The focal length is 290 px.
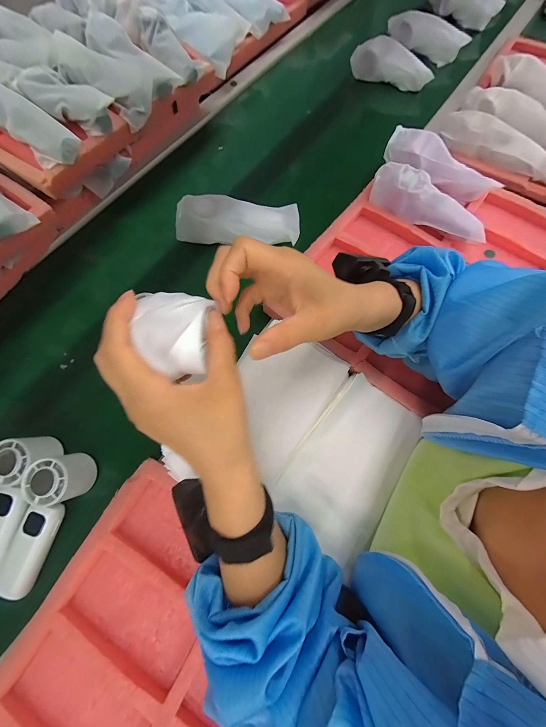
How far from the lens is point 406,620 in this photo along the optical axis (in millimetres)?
192

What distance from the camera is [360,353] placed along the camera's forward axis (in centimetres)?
40.1

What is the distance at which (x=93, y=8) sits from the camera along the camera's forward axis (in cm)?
48.6

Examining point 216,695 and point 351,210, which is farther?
point 351,210

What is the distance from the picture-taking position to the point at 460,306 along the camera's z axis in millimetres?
286

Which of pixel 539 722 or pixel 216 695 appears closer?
pixel 539 722

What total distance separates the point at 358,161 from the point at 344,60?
0.410m

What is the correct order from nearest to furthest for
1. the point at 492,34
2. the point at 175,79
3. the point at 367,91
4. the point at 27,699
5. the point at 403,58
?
the point at 27,699 → the point at 175,79 → the point at 403,58 → the point at 367,91 → the point at 492,34

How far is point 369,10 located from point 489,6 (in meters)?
0.374

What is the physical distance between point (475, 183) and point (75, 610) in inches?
31.22

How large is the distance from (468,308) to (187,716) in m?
0.480

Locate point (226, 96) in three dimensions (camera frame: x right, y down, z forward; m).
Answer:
(-0.106, -0.611, 0.657)

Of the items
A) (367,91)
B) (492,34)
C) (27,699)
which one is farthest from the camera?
(492,34)

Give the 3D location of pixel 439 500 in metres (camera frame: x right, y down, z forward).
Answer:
(0.148, 0.122, 0.255)

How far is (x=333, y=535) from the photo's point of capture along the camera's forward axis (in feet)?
1.061

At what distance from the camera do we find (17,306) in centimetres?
51.8

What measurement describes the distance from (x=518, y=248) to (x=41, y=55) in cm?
84.2

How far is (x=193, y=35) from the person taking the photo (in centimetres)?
63.7

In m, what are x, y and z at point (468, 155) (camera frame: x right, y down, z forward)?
(0.362, -0.386, 0.532)

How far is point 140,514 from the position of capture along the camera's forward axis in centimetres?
34.4

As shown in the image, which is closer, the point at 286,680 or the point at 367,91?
the point at 286,680

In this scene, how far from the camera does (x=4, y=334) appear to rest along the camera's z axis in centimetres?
51.2

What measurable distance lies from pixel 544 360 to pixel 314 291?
0.157 metres
